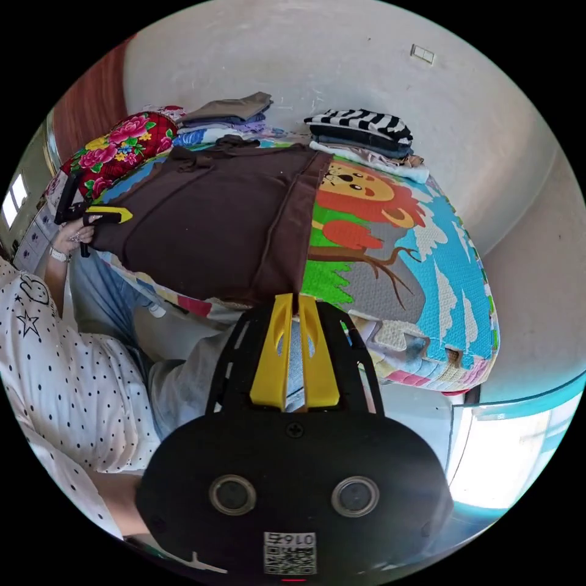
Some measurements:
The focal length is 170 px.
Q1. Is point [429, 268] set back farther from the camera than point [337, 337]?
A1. Yes.

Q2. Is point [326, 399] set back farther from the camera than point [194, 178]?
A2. No.

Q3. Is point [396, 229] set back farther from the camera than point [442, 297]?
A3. Yes.

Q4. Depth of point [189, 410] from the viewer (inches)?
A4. 8.5 inches.

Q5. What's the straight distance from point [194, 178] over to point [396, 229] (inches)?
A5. 20.8 inches.

